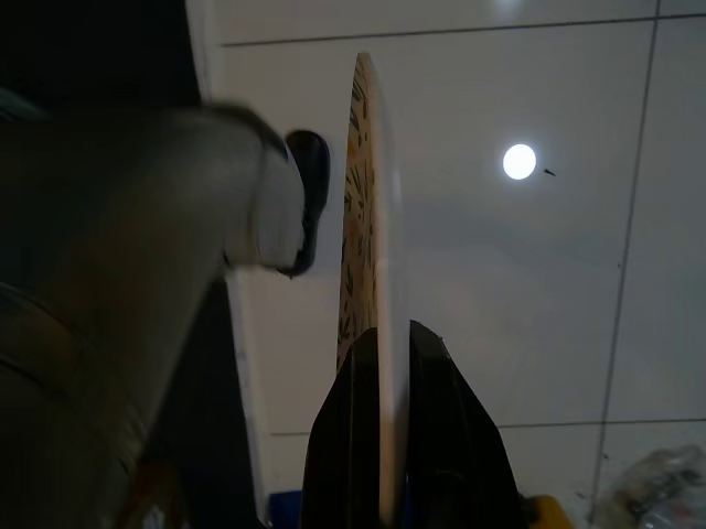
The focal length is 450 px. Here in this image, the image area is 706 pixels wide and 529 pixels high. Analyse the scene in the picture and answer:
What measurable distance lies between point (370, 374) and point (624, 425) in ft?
2.63

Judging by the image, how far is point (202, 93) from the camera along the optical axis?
1.949 ft

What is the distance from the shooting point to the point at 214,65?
573 millimetres

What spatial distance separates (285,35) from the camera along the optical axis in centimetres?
57.0

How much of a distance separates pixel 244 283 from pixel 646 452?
27.25 inches

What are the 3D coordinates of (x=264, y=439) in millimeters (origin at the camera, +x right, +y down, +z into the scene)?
(-142, 292, 720)

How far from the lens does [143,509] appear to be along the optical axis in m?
0.69

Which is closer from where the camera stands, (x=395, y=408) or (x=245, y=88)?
(x=395, y=408)

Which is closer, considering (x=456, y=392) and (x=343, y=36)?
(x=456, y=392)

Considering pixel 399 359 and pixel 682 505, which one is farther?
pixel 682 505

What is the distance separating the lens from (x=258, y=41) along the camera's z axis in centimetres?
57.1

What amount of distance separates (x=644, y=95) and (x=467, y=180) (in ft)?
0.84

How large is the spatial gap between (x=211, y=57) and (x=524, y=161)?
0.44m

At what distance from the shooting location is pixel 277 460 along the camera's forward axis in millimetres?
713

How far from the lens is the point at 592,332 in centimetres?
67.7

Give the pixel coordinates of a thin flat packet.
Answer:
(371, 209)

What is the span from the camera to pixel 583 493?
0.73 metres

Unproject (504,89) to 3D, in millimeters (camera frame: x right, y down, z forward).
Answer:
(200, -220, 583)
